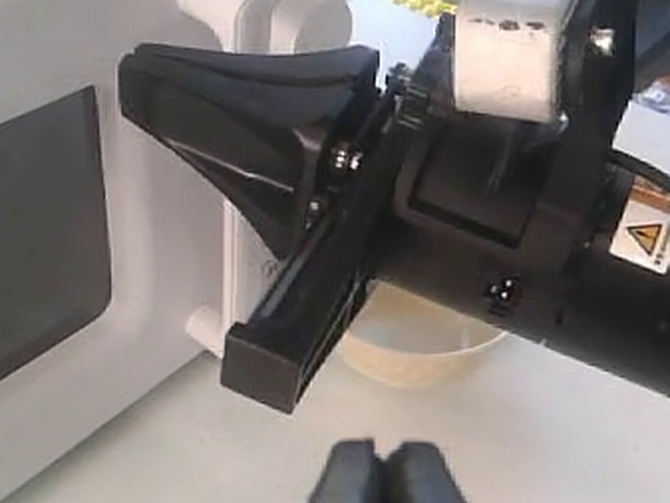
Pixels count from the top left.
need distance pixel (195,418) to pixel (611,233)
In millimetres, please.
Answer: 307 mm
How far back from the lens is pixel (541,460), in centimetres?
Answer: 50.0 cm
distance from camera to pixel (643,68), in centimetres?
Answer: 232.2 cm
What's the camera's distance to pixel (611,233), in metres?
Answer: 0.259 m
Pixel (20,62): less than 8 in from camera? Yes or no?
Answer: No
